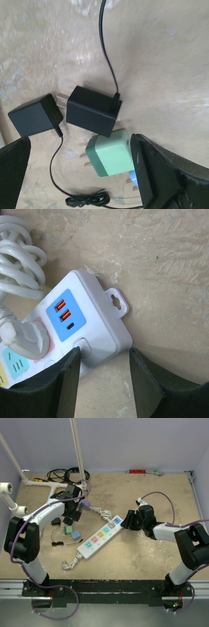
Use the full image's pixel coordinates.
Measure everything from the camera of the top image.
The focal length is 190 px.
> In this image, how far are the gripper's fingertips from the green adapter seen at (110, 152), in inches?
2.2
